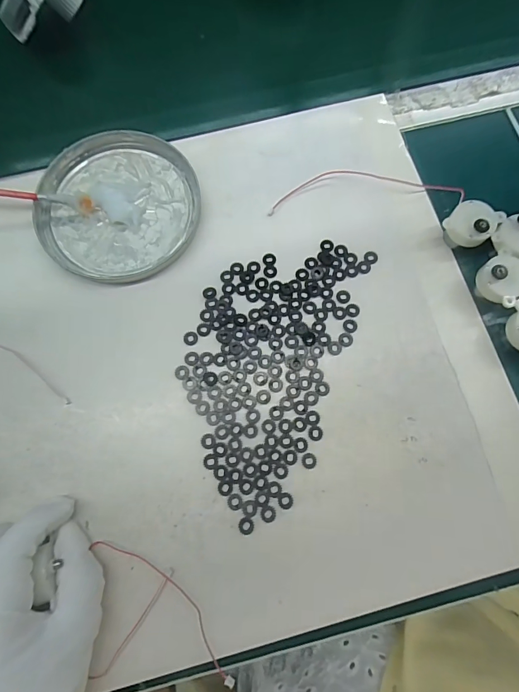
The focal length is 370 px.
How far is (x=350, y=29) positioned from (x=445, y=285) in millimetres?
722

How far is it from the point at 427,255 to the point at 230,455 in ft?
0.703

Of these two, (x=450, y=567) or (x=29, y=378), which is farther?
(x=29, y=378)

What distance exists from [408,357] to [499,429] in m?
0.078

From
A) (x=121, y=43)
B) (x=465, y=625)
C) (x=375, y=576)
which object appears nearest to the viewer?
(x=375, y=576)

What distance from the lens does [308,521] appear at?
0.245 m

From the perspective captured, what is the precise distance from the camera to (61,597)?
215mm

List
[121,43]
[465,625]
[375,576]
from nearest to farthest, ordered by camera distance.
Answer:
[375,576] < [465,625] < [121,43]

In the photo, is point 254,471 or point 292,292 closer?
point 254,471

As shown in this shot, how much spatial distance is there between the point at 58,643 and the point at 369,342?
0.265 meters

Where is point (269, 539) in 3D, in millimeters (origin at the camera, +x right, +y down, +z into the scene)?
(6, 127, 242)

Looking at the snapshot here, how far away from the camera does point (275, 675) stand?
10.20 inches

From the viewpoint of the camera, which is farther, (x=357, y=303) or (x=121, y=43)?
(x=121, y=43)

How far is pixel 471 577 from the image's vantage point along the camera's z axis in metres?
0.233

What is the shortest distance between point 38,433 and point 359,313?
0.821 feet

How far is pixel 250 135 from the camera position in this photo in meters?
0.315

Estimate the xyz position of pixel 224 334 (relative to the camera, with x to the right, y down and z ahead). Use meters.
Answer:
(-0.026, -0.009, 0.278)

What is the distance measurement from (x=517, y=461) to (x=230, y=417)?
7.92 inches

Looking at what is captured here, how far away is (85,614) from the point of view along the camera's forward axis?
0.713 ft

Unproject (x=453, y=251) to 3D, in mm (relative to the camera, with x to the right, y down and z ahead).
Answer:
(155, -75, 293)

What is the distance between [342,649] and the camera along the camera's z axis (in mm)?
248

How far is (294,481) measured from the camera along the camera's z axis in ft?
0.830

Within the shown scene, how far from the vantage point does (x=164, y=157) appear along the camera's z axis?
315mm
